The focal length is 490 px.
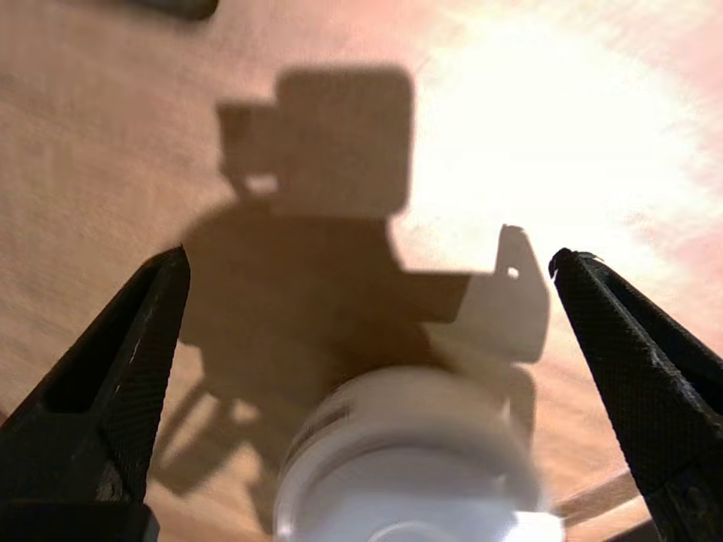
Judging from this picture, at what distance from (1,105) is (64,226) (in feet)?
0.17

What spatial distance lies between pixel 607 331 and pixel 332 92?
11.1 centimetres

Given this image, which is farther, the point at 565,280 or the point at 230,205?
the point at 230,205

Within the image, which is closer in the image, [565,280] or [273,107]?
[565,280]

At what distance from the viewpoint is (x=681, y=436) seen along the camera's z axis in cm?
7.5

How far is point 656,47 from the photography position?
0.495 feet

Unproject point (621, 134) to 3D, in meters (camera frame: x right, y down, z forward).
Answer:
(0.080, -0.042, 0.157)

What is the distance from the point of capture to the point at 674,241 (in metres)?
0.16

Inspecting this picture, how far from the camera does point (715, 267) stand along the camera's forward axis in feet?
0.53

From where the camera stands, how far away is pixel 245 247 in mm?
172

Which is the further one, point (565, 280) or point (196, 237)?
point (196, 237)

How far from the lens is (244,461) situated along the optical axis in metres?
0.19

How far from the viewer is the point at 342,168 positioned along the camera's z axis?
16.4 cm

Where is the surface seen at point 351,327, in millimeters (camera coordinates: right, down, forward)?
(-4, 20, 174)

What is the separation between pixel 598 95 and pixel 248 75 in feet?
0.37

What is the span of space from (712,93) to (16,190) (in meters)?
0.24

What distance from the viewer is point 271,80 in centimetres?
16.0

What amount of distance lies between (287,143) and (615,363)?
0.12 meters

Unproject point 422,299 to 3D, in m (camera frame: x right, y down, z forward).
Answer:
(0.021, 0.010, 0.170)

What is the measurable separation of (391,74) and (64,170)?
0.411 feet

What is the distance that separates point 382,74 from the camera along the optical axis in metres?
0.16
